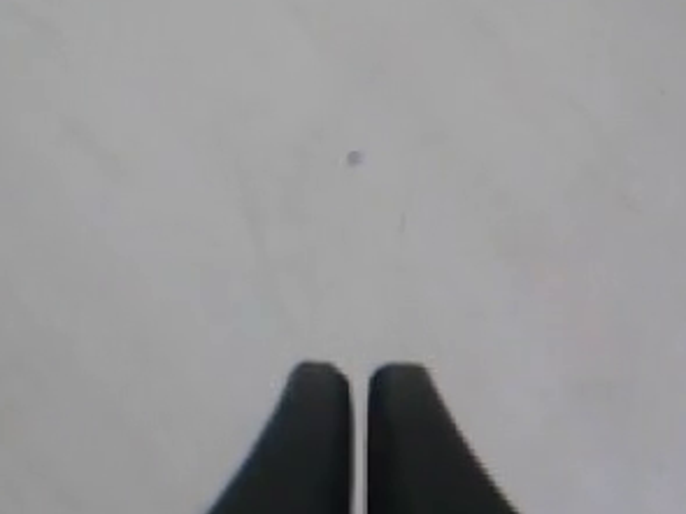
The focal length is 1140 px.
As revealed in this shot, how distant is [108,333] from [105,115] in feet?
0.20

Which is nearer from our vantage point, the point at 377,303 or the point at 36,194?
the point at 36,194

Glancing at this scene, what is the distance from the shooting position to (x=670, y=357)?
37.5cm

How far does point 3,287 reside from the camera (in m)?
0.31

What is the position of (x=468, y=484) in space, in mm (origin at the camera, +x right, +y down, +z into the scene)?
(10, 18, 93)

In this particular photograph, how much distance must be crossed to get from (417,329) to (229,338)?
57 mm

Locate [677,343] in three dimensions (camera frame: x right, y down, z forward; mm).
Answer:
(109, 28, 374)

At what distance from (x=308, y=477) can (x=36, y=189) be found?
0.23m

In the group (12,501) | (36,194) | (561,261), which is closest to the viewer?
(36,194)

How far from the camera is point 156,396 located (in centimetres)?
32.9

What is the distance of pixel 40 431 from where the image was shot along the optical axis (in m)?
0.32

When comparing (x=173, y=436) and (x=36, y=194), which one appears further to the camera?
(x=173, y=436)

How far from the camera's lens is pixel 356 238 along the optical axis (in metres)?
0.33

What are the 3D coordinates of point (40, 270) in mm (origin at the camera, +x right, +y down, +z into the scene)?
(-80, 3, 310)

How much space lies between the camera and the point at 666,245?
1.191ft

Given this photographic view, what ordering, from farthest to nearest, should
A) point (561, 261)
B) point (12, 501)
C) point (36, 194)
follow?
point (561, 261) → point (12, 501) → point (36, 194)

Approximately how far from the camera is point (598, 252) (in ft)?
1.17

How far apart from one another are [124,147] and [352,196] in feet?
0.22

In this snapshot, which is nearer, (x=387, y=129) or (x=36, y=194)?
(x=36, y=194)

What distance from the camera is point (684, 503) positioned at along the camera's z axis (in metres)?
0.39

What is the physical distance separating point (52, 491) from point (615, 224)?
183 mm

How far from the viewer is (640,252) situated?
361mm
